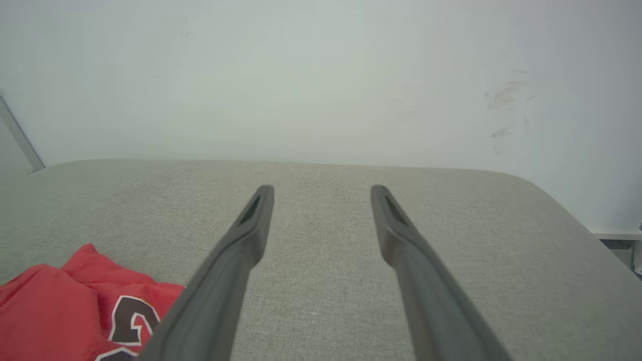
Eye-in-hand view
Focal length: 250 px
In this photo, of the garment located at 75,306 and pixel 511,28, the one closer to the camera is the garment located at 75,306.
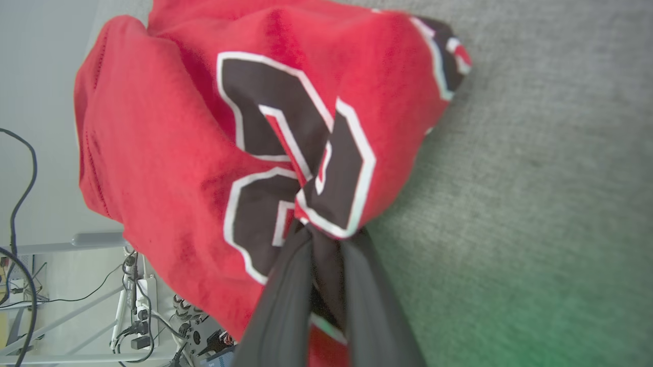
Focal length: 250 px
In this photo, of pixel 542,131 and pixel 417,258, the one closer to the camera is pixel 542,131.
